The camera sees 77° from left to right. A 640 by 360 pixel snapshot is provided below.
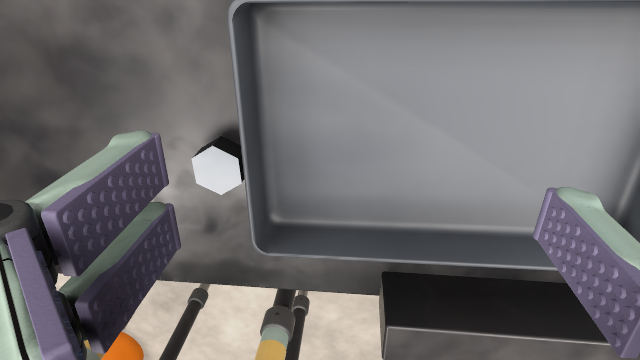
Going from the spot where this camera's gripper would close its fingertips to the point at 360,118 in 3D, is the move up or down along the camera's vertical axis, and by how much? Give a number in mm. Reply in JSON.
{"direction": "up", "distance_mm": 42}

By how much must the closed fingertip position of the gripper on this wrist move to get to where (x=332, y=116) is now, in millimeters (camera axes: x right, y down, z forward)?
(-3, -43, 93)

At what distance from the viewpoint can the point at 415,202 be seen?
0.807ft

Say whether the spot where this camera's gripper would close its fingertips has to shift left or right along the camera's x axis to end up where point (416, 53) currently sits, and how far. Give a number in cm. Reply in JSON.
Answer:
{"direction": "right", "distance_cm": 4.0}

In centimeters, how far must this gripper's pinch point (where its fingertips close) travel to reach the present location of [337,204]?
12.0

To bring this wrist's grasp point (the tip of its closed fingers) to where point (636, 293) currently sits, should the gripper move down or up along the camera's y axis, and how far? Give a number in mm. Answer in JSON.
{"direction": "down", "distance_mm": 17}

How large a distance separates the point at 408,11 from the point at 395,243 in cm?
12.9

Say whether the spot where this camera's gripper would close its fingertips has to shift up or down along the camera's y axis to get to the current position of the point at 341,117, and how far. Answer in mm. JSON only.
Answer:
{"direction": "up", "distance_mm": 42}

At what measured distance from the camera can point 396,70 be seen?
21.1 cm

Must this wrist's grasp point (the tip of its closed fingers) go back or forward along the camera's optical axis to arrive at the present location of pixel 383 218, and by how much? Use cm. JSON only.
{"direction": "forward", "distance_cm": 12.1}

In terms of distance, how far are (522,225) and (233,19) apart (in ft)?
0.667

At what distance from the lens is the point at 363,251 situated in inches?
9.23

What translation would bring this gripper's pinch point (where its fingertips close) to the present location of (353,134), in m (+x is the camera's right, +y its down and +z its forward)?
(0.010, -0.033, 0.097)

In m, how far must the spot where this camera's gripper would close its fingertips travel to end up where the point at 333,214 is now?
0.124

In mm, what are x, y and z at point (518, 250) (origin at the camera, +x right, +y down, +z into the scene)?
(116, 41, 234)

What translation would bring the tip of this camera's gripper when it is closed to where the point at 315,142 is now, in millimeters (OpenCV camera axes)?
(-12, -29, 102)

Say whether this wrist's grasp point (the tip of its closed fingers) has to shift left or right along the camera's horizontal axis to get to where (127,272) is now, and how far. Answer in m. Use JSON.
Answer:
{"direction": "left", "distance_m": 0.064}

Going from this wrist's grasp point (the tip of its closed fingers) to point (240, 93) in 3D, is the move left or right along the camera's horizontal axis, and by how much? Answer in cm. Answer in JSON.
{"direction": "left", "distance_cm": 4.8}

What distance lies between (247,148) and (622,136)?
20.1cm

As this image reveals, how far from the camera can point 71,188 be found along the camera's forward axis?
94mm
